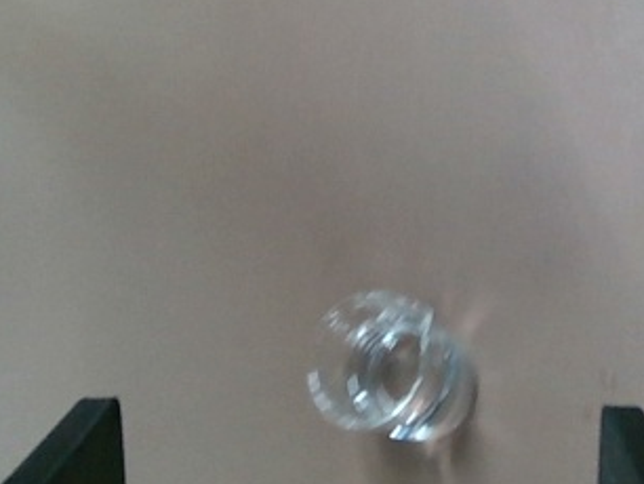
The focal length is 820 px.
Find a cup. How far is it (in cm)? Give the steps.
Pixel: (392, 367)
Edges: (382, 431), (410, 297)
Span in pixels = √((410 - 382)² + (431 - 297)²) = 137 px
Actual span ≈ 5.7 cm
Depth = focal length · actual span / span in pixels = 820 · 5.7 / 137 = 34.1 cm
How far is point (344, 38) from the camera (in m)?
0.439
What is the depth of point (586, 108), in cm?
36.5
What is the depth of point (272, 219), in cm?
40.6
